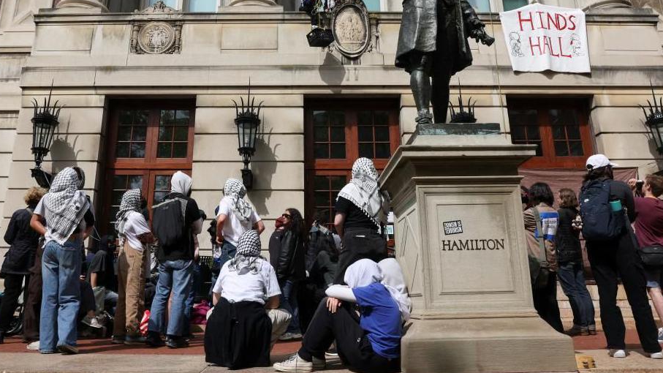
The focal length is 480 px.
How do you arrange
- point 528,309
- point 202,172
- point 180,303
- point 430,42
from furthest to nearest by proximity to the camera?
point 202,172
point 180,303
point 430,42
point 528,309

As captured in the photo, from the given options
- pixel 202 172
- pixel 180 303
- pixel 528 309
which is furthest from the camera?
pixel 202 172

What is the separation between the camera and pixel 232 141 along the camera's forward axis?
1173 cm

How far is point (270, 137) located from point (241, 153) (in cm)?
83

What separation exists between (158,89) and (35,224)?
7.21 metres

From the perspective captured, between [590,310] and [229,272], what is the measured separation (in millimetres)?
5350

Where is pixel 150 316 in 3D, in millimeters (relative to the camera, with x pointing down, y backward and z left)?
(1668, -6248, 2321)

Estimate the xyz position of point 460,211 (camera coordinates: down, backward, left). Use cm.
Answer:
(22, -430, -115)

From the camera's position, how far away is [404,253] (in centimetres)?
482

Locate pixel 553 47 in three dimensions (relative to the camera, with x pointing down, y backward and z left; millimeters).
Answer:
(-3637, -12595, -5832)

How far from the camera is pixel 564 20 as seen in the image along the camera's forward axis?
12.8 m

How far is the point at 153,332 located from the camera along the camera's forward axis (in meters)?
6.10

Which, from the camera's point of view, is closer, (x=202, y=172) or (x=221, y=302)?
(x=221, y=302)

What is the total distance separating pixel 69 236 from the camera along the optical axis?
17.9 feet

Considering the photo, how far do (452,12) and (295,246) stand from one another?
13.1ft

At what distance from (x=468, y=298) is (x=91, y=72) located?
37.5ft

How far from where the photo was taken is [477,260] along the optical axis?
421cm

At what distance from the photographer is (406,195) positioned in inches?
187

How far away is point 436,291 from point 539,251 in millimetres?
1758

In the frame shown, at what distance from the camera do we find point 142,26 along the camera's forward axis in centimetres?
1252

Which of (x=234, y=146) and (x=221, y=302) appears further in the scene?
(x=234, y=146)

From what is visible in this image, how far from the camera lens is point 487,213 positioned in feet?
14.1
